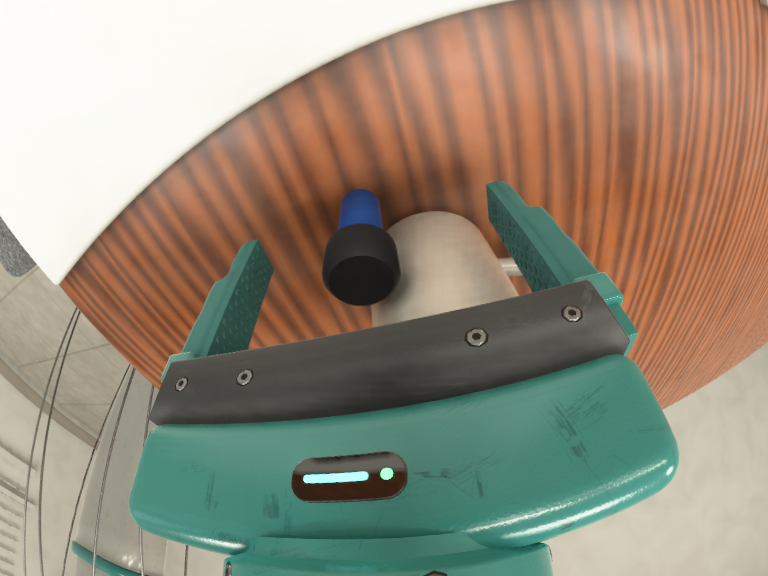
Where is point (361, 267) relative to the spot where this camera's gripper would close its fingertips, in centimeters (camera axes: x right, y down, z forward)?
(-0.3, 2.1, -2.8)

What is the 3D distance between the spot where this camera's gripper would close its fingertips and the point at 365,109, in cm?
6.0

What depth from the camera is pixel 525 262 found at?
109 mm

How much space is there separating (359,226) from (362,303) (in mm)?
32

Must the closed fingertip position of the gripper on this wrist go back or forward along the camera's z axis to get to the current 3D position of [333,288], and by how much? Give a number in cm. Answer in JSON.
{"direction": "back", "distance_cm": 2.1}

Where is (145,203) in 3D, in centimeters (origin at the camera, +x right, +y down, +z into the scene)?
(-15.0, -5.3, 16.0)

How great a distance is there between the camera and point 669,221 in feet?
0.631

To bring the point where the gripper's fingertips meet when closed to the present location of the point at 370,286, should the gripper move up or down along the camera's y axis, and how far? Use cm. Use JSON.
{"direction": "down", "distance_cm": 2.8}

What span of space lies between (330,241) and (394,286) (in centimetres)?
3.2

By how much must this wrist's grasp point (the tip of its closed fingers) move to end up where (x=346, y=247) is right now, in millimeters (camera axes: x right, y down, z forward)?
(-9, 14, -30)

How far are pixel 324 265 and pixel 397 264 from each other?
29mm

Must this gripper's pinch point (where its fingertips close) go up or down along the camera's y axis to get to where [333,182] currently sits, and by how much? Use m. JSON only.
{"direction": "up", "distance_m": 0.028}

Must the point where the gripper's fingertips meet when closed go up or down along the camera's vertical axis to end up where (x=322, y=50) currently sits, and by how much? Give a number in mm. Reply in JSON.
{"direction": "up", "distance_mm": 74}

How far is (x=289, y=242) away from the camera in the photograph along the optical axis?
7.48 inches

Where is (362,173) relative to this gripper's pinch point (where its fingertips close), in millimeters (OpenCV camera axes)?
(-6, -32, 15)

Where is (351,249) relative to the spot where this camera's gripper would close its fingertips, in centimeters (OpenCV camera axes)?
(-0.7, 1.5, -3.0)

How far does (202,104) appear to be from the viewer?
12.0 cm

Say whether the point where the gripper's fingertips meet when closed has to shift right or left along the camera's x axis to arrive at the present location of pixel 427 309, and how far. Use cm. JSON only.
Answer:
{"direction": "right", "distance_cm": 2.2}

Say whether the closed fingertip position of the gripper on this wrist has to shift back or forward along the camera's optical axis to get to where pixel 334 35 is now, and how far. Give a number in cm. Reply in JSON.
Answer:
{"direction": "back", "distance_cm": 4.2}

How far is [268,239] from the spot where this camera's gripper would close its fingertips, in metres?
0.075
